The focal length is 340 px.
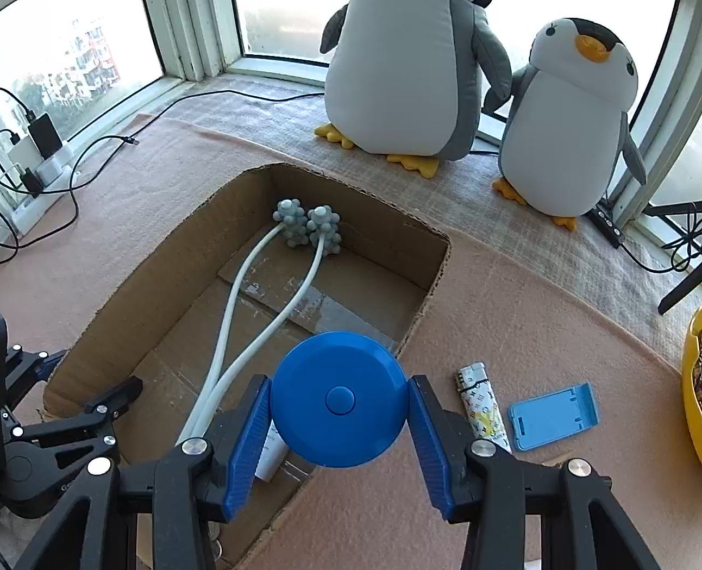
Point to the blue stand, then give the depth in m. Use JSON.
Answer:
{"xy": [554, 417], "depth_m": 0.200}

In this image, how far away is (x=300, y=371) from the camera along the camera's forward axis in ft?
0.357

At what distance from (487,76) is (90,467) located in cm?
37.5

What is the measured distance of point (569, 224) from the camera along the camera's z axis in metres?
0.301

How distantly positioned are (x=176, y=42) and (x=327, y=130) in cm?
39.0

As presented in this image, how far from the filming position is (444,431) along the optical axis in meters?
0.084

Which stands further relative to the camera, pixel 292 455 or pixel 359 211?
pixel 359 211

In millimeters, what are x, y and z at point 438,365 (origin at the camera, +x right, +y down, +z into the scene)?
(62, 57, 227)

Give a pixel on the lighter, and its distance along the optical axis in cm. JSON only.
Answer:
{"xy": [482, 403], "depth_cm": 20.2}

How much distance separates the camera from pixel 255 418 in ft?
0.302

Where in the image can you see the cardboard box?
(421, 292)

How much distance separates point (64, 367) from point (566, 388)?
0.364m

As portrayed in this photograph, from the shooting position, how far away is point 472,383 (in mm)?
210

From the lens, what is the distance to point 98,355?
18.3 cm

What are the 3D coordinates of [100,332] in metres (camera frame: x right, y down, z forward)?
(-0.170, 0.031, 0.181)

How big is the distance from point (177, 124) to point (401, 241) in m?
0.404

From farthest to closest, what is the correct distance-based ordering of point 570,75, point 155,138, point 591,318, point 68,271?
point 155,138 → point 68,271 → point 591,318 → point 570,75

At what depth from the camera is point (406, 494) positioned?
0.181m

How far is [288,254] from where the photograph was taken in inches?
10.60

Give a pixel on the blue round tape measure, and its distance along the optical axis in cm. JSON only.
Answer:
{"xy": [339, 400], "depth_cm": 10.6}

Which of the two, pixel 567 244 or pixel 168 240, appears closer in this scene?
pixel 168 240
